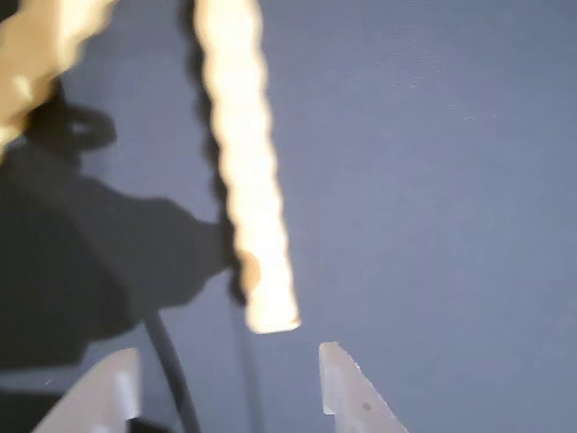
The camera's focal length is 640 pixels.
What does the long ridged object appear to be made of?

Possibly potato, like a crinkle-cut fry, or a lookalike plastic

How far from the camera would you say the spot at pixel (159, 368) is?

16.7 cm

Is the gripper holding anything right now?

No, its fingers look open with nothing between their tips.

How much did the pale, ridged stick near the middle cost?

The photo can't show what it cost, so I can't tell.

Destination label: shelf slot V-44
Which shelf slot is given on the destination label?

V-44

